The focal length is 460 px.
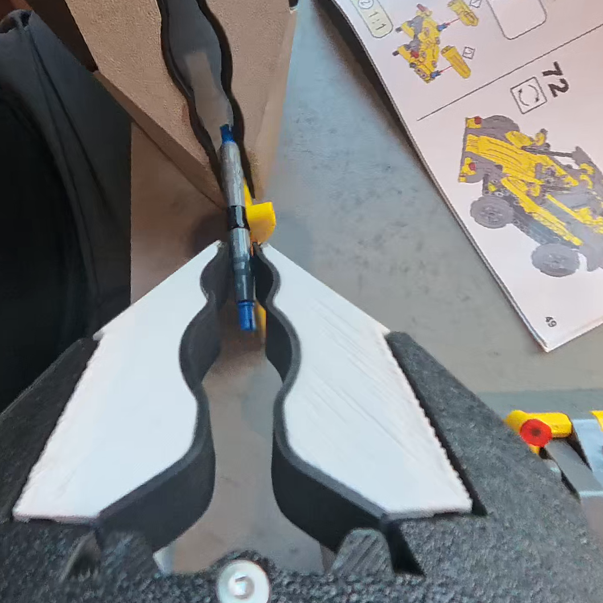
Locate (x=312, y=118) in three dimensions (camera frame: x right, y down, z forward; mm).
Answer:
(2, -77, 193)

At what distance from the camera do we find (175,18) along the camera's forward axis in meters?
0.197

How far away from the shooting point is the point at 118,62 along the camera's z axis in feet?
0.422

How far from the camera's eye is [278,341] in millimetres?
105

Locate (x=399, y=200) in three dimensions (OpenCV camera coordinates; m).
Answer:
(0.037, -0.041, 0.190)

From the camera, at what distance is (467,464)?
0.244ft

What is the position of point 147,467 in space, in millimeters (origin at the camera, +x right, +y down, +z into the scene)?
(-24, 25, 67)

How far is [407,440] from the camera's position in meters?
0.077

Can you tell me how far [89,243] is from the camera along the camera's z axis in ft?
0.858

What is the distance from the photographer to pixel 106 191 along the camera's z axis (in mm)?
275

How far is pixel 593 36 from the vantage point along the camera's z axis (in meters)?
0.197

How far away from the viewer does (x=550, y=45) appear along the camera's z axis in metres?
0.195
